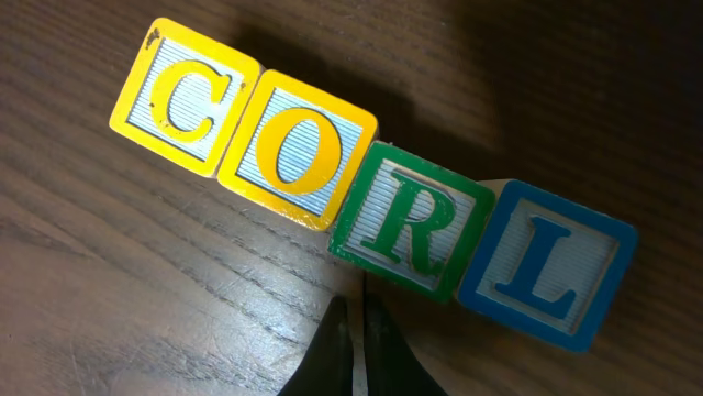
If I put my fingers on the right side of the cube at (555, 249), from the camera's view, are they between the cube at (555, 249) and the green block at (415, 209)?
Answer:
No.
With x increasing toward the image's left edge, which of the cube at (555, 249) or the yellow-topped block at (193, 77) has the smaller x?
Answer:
The cube.
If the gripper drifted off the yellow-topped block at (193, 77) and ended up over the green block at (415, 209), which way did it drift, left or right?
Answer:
Right.
